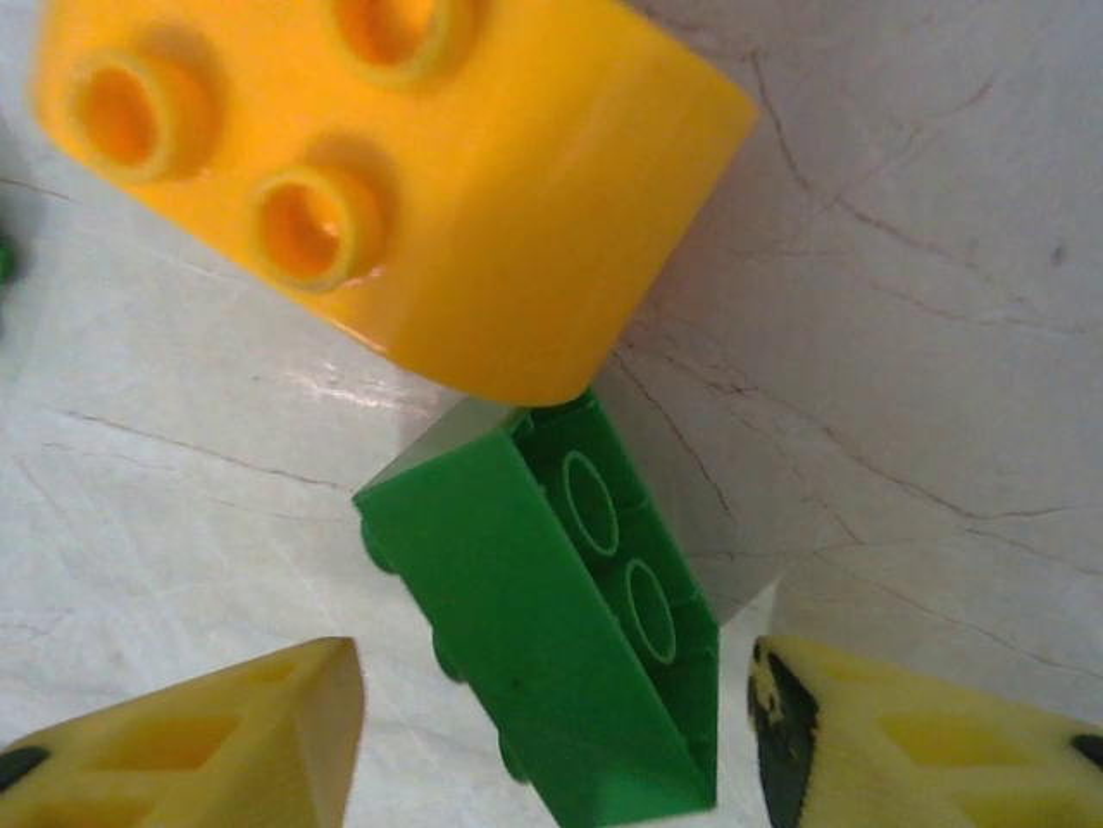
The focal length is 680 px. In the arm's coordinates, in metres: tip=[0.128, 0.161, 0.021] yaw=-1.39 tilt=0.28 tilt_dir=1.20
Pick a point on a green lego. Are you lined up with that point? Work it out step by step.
Green lego: pixel (514, 518)
Spot straight below the gripper: (554, 671)
Offset right in the picture: about 0.000 m
Offset up in the picture: about 0.032 m
Picture right, in the arm's axes = (cos(yaw), sin(yaw)) = (cos(-1.39), sin(-1.39)) = (0.180, -0.984)
Picture up, in the arm's axes = (-sin(yaw), cos(yaw)) = (0.984, 0.180)
Move = offset right * picture right + offset up * picture up = 0.000 * (0.180, -0.984) + 0.032 * (0.984, 0.180) = (0.031, 0.006) m
New position = tip + move = (0.128, 0.161) + (0.031, 0.006) = (0.159, 0.167) m
Distance to move = sqrt(0.031^2 + 0.006^2) = 0.032 m
Lined up (within 0.02 m)? 0.032 >= 0.02, so no
